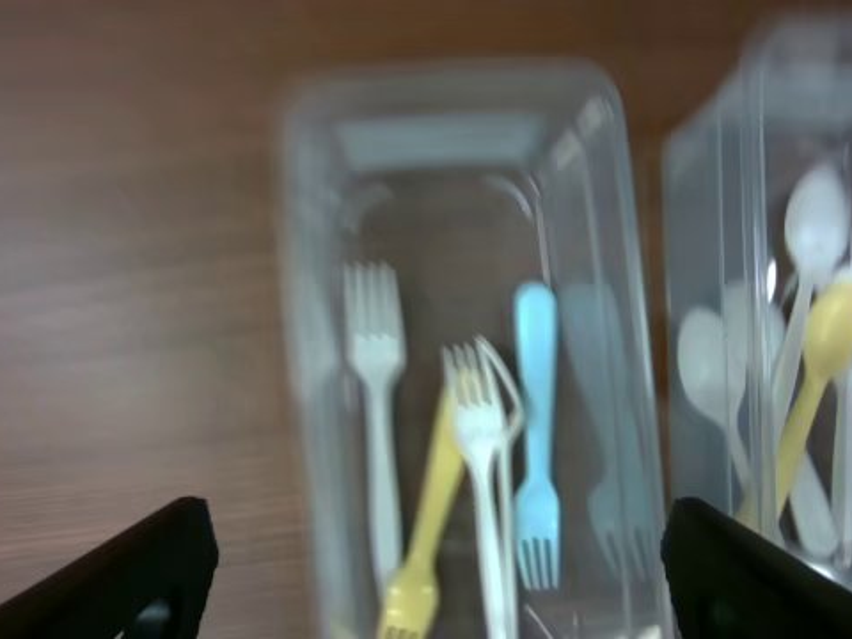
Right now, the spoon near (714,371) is 26.4cm from the gripper tips.
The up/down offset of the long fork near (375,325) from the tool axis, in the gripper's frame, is 6.9cm down.
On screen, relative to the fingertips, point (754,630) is lower.
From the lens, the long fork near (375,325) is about 31.4cm away.
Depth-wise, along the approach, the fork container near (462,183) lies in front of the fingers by 25.2cm.
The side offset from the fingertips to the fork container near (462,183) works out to 1.0cm to the right.
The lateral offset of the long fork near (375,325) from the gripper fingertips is 3.7cm to the left.
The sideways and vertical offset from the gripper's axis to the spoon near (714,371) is 14.8cm to the right and 9.1cm down.
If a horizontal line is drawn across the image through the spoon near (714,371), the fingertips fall below it.
